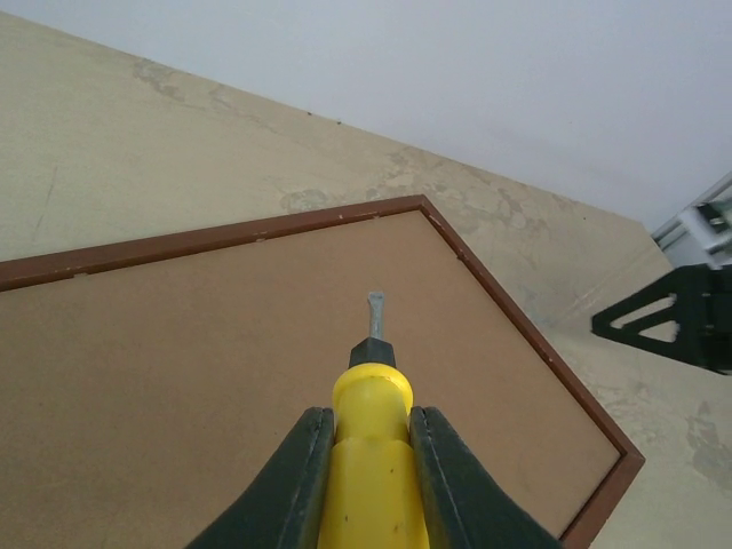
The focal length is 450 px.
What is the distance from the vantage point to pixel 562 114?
0.591 m

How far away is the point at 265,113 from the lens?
49.9 cm

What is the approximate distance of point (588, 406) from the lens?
41.5cm

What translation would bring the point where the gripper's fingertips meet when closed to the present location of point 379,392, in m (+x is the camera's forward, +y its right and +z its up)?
(0.000, 0.001, 0.009)

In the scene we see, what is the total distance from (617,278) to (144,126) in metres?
0.605

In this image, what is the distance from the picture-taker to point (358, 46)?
1.602 feet

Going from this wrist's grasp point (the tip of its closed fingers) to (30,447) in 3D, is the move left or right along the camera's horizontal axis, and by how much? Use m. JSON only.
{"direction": "left", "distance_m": 0.171}

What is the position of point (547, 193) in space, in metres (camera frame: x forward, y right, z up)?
(0.692, 0.279, 0.128)

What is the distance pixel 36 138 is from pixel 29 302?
15.6cm

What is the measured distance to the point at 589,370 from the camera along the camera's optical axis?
1.504ft

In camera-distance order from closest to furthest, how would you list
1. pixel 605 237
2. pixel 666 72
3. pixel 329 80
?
pixel 329 80, pixel 666 72, pixel 605 237

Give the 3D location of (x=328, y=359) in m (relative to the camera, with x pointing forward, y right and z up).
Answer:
(0.326, -0.028, -0.061)

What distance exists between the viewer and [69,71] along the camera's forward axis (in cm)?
40.6

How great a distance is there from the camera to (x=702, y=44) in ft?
1.760

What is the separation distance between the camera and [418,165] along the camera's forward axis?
0.573 metres

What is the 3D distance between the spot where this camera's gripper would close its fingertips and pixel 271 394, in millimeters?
212

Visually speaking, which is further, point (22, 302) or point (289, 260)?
point (289, 260)

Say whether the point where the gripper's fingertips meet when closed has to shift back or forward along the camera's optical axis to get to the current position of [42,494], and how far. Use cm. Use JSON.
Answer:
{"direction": "forward", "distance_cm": 11.8}

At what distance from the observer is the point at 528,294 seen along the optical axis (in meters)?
0.496

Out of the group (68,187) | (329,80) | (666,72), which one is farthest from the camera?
(666,72)

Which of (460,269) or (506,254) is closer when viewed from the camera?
(460,269)

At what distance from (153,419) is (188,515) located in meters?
0.057

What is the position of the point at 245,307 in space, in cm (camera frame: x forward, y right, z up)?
(32.6, -8.9, -2.3)

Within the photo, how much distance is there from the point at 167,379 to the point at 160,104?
0.957 ft

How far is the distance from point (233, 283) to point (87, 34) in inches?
12.83

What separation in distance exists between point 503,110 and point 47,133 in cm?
49.6

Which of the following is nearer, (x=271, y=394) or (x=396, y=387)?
(x=396, y=387)
